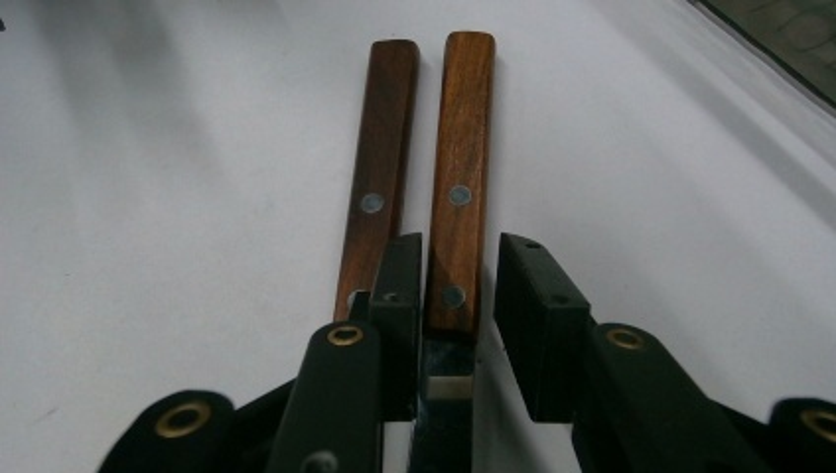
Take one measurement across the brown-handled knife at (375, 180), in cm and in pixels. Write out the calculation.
Actual size ≈ 1.4 cm
Opposite edges: (352, 177), (403, 184)
Size in the image = √((403 − 352)² + (184 − 177)²) = 51 px
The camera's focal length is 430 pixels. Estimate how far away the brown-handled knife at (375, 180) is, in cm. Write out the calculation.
Depth = focal length × actual size / size in the image = 430 × 1.4 / 51 = 11.8 cm
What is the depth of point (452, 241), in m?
0.091
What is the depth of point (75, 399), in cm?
10.7
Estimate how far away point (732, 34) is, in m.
0.141
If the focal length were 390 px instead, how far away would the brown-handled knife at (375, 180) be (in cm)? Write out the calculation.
Depth = focal length × actual size / size in the image = 390 × 1.4 / 51 = 10.7 cm
